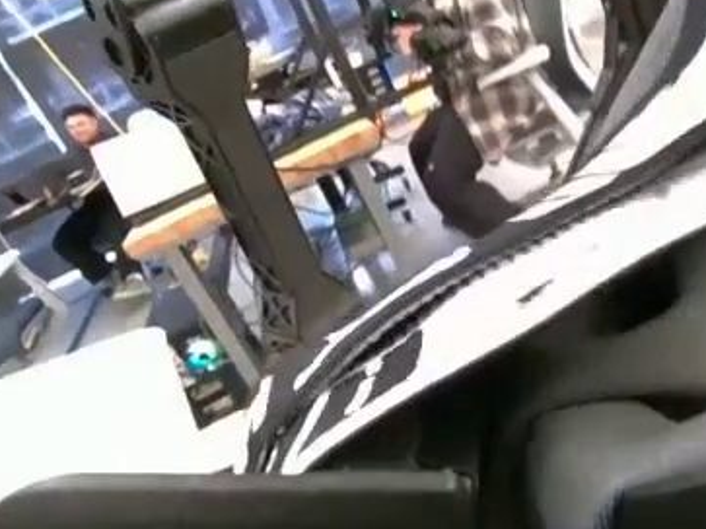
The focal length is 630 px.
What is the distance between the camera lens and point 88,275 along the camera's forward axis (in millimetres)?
3869

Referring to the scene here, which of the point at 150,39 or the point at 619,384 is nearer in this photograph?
the point at 619,384

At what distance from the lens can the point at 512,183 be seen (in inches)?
86.54

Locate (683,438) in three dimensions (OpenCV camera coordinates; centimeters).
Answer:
(3.4, 1.8, 6.1)

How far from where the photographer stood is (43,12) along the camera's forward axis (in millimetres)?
3737

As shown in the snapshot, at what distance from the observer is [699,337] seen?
0.073m

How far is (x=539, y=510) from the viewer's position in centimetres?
6.9

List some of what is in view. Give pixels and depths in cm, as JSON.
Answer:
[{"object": "draped cloth", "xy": [675, 329], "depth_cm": 7.4}]

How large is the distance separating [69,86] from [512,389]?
4.271m

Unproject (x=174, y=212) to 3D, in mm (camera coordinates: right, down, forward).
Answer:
(-506, -150, 1877)

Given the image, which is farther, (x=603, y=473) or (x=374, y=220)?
(x=374, y=220)

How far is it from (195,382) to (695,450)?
87.54 inches

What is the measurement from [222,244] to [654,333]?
8.564ft

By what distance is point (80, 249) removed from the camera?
3838 mm

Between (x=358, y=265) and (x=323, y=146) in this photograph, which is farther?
(x=358, y=265)

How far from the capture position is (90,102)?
12.758 ft

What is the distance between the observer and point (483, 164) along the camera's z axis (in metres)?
2.231

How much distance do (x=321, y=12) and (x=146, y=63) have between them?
9.710 ft
